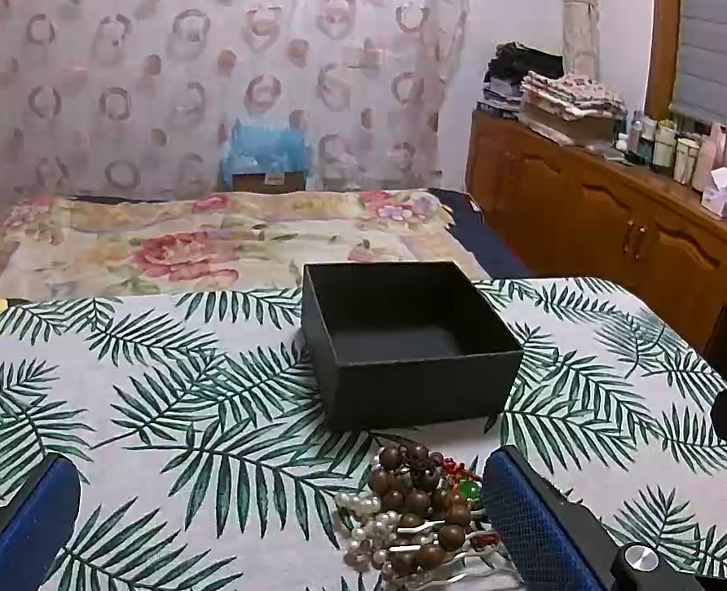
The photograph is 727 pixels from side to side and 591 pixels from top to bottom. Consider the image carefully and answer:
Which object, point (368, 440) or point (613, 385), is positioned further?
point (613, 385)

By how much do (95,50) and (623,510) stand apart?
2193 millimetres

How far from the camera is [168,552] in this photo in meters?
0.218

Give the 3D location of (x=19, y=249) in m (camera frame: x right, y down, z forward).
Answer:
(-0.835, -0.122, 1.017)

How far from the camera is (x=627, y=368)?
1.346 ft

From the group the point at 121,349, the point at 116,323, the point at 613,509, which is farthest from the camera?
the point at 116,323

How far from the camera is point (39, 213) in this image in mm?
1202

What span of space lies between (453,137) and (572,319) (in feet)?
6.645

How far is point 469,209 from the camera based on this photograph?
62.71 inches

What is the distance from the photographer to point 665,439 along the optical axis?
333 mm

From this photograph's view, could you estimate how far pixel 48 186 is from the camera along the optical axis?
6.097ft

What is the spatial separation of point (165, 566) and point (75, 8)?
7.064 feet

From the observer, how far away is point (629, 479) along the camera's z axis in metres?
0.298

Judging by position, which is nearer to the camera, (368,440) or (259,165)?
(368,440)

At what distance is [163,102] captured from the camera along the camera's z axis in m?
1.876

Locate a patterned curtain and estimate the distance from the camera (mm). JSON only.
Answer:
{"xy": [201, 28], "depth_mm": 1784}

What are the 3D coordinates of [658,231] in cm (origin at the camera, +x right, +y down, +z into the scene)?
(90.4, -19.8, 132.9)

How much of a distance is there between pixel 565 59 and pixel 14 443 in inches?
93.09

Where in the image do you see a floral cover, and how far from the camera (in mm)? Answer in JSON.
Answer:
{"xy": [218, 240], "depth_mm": 1236}
